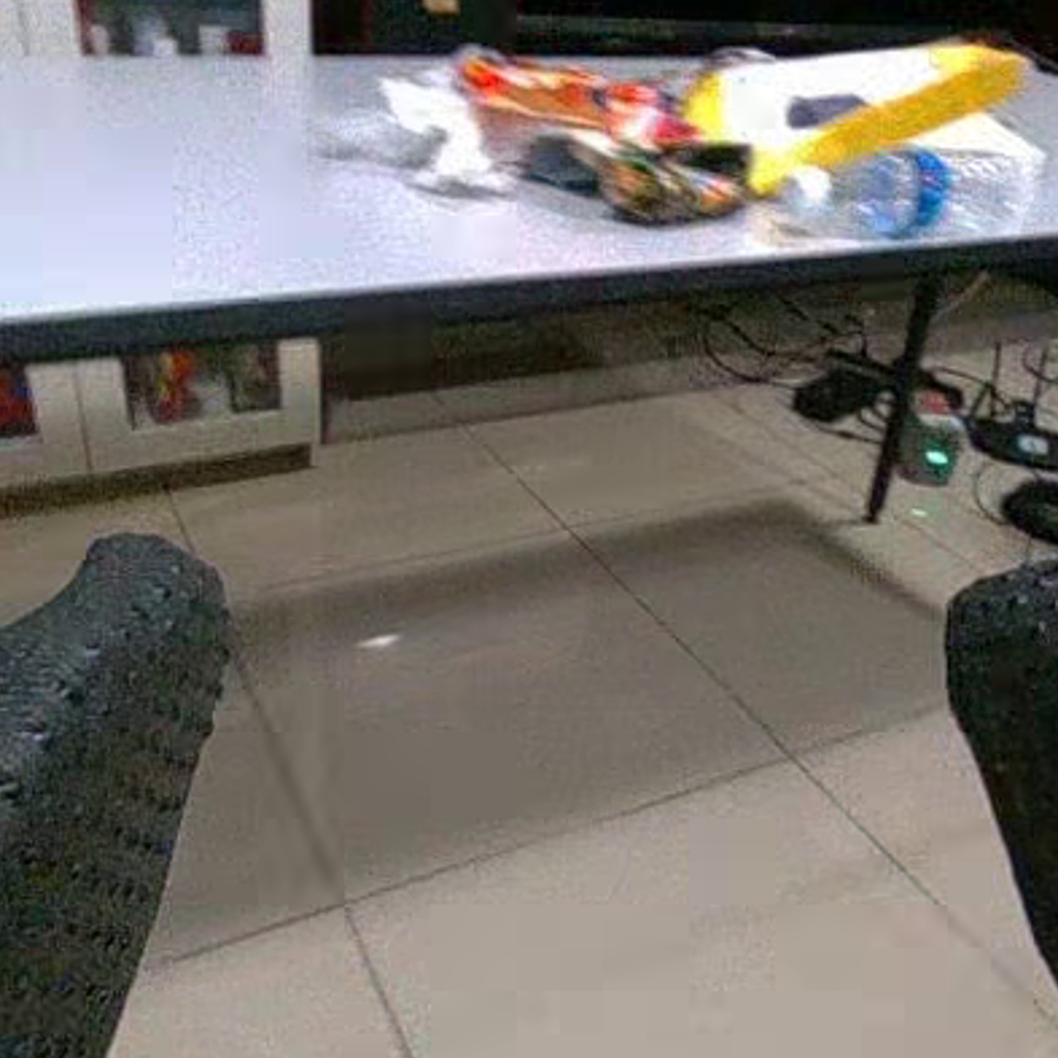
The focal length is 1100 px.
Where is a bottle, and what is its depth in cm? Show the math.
Pixel: (903, 192)
Endpoints: (903, 149), (903, 238)
Size in the image = 238 − 149 = 89 px
Real size ≈ 5.1 cm
Depth = focal length × real size / size in the image = 1100 × 5.1 / 89 = 63.0 cm
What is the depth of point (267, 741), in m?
1.19
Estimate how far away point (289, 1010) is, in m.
0.92
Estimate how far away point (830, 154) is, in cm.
67.1
